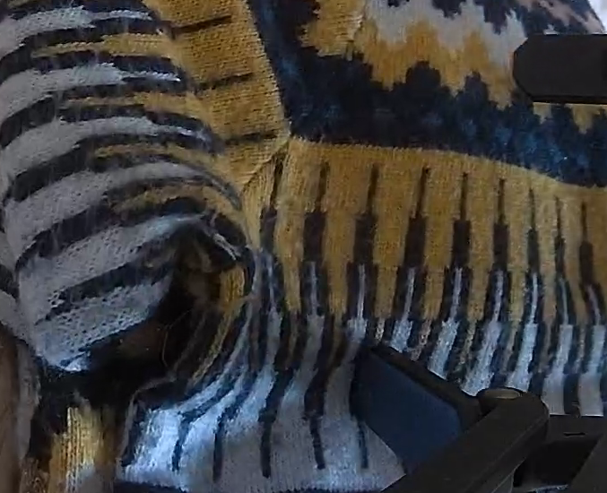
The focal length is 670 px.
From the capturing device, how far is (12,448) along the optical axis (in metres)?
0.130

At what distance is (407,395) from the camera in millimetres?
119

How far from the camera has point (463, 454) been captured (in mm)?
85

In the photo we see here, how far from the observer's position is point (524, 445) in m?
0.089
